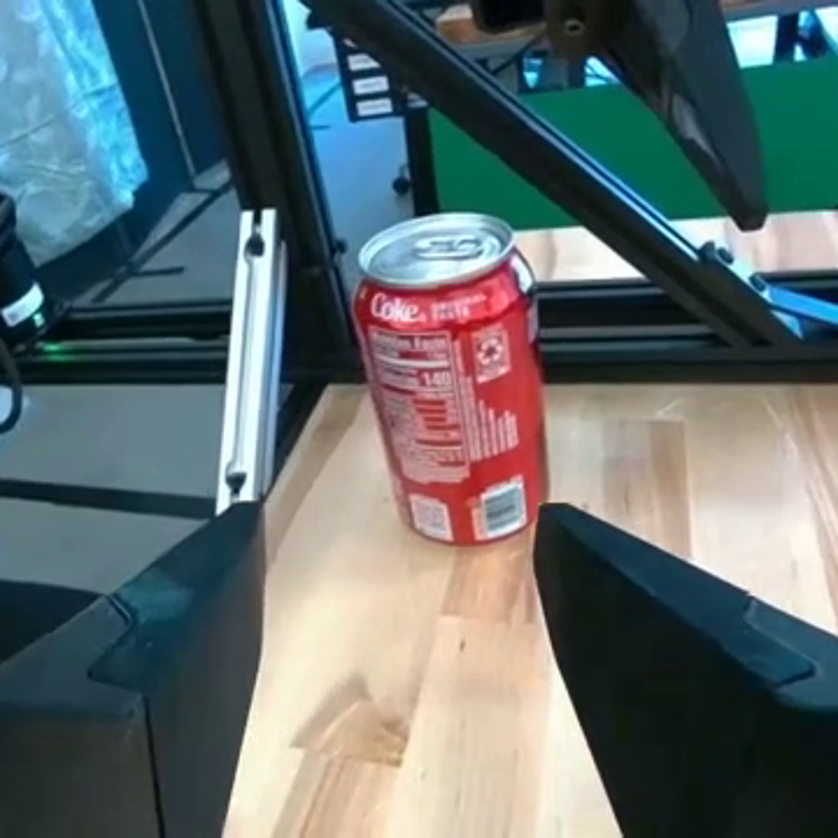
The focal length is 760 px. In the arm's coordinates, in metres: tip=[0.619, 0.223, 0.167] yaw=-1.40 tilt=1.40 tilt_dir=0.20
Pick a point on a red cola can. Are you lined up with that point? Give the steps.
Red cola can: pixel (455, 382)
Spot straight below the gripper: below the image
Error right in the image ≈ 0.015 m
Error up in the image ≈ 0.142 m
Image right, in the arm's axes = (cos(yaw), sin(yaw)) = (cos(-1.40), sin(-1.40)) = (0.170, -0.985)
Image up, in the arm's axes = (-sin(yaw), cos(yaw)) = (0.985, 0.170)
Move = error right × image right + error up × image up = 0.015 × (0.170, -0.985) + 0.142 × (0.985, 0.170) = (0.142, 0.009) m
Goal = tip + move = (0.619, 0.223) + (0.142, 0.009) = (0.761, 0.232) m
Distance to move = √(0.142² + 0.009²) = 0.142 m
Lined up (within 0.02 m)? 0.142 ≥ 0.02, so no
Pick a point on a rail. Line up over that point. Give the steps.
Rail: pixel (247, 350)
Spot straight below the gripper: below the image
Error right in the image ≈ -0.077 m
Error up in the image ≈ 0.251 m
Image right, in the arm's axes = (cos(yaw), sin(yaw)) = (cos(-1.40), sin(-1.40)) = (0.170, -0.985)
Image up, in the arm's axes = (-sin(yaw), cos(yaw)) = (0.985, 0.170)
Move = error right × image right + error up × image up = -0.077 × (0.170, -0.985) + 0.251 × (0.985, 0.170) = (0.234, 0.119) m
Goal = tip + move = (0.619, 0.223) + (0.234, 0.119) = (0.853, 0.342) m
Distance to move = √(0.234² + 0.119²) = 0.263 m
Already lined up (within 0.02 m)? 0.263 ≥ 0.02, so no
